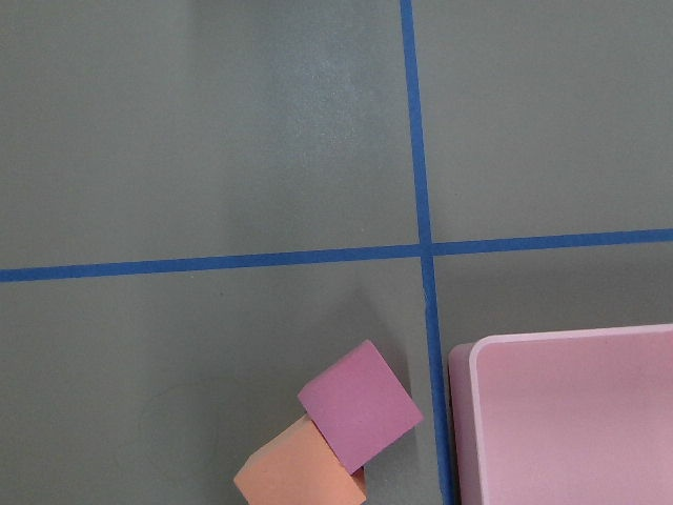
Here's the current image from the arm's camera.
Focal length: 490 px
### What's the distance from my viewpoint to the surface at [472, 140] (meters)? Leave out the unit.
0.405

### How far from the surface at [1, 261] is the surface at [44, 115] (meters)? Leave out the unit.
0.127

### Is the surface at [344, 19] nearer than 0.19 m to the camera or not? Answer yes or no.
No.

### Give an estimate of the distance between the surface at [669, 230] and the surface at [472, 140]. Answer in meters. Leave out the unit.
0.174

### how far between the surface at [344, 19] and the surface at [590, 42]
Answer in meters. Leave out the unit.
0.213

### Tell me the distance between the camera and the surface at [669, 230]. Answer in meters. Leave out the unit.
0.392

### Quick one: depth of the surface at [1, 261] (meters)? Leave out the unit.
0.393

